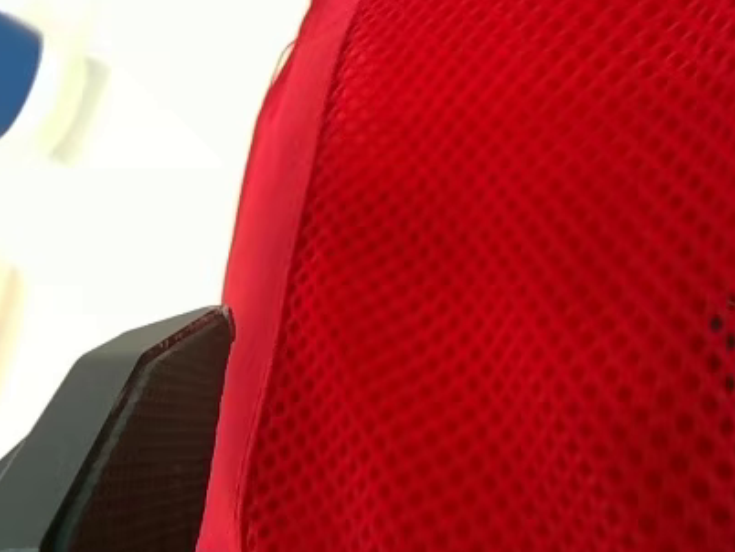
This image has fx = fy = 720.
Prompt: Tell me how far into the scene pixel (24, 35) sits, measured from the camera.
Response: ~12.3 in

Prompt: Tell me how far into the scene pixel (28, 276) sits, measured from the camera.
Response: ~11.3 in

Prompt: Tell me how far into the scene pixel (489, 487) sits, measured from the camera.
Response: ~3.8 in

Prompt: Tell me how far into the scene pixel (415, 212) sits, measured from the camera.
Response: ~4.7 in

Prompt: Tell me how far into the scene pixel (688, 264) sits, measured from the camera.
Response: ~3.3 in

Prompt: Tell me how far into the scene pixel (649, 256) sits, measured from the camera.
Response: ~3.5 in

